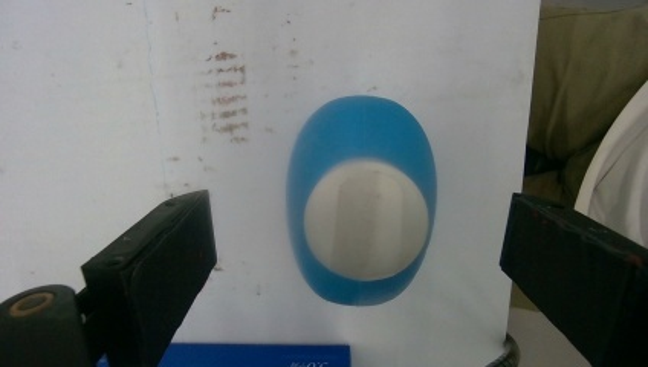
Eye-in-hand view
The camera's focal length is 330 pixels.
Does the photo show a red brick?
No.

